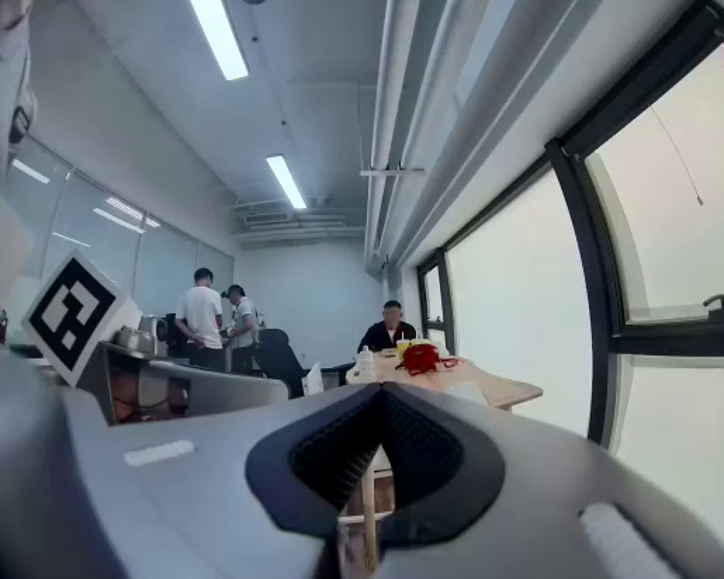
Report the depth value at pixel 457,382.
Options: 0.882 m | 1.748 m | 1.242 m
0.882 m
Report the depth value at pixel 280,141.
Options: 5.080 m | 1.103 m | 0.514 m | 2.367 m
2.367 m
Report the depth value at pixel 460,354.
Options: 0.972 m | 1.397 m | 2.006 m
2.006 m
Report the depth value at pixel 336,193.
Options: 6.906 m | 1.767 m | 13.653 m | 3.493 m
3.493 m
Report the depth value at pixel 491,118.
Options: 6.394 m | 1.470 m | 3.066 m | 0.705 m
0.705 m
